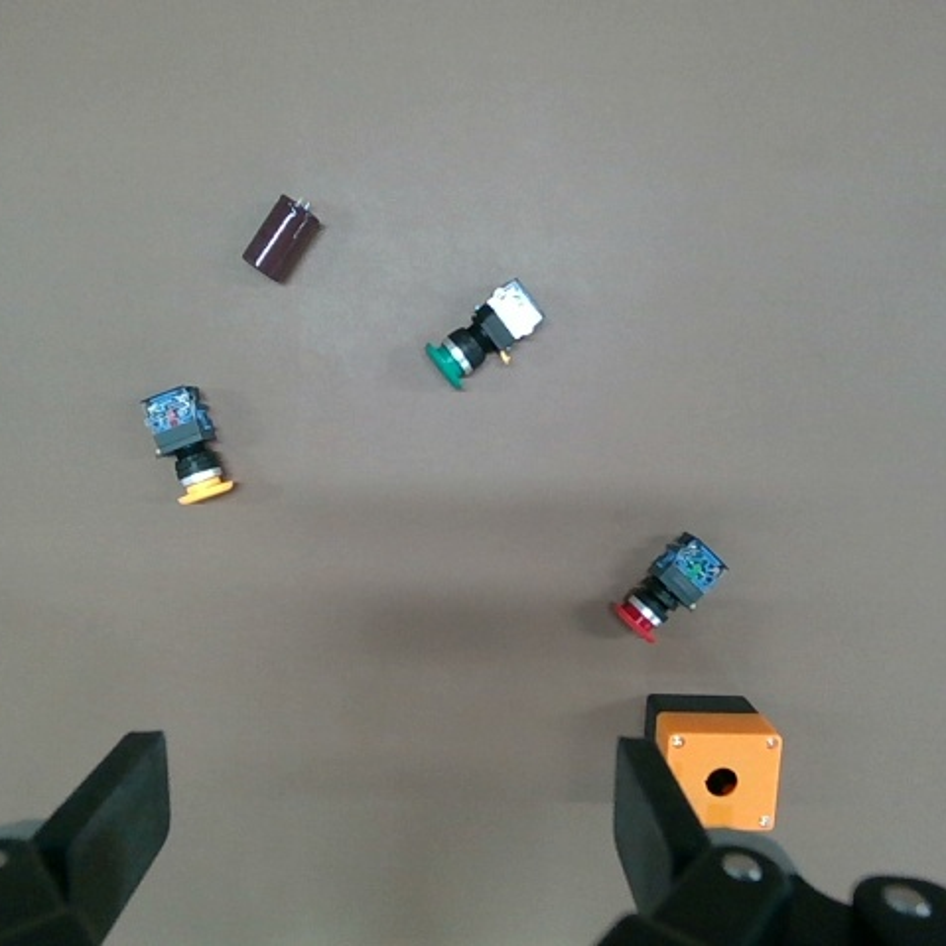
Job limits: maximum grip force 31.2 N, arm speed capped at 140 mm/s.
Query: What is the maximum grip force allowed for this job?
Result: 31.2 N
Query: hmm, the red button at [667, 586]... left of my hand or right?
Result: Right.
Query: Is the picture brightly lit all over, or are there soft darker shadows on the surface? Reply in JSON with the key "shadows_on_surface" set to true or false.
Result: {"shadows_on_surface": true}
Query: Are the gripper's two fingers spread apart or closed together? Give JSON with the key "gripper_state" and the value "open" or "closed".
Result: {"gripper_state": "open"}
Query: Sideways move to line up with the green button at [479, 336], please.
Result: 1.4 inches to the right.
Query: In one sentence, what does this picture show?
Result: Three push-button switches with green, yellow and red caps, a dark brown cylinder with metal pins and an orange box with a hole lie on a plain grey-brown surface, with black gripper fingers at the bottom edge.
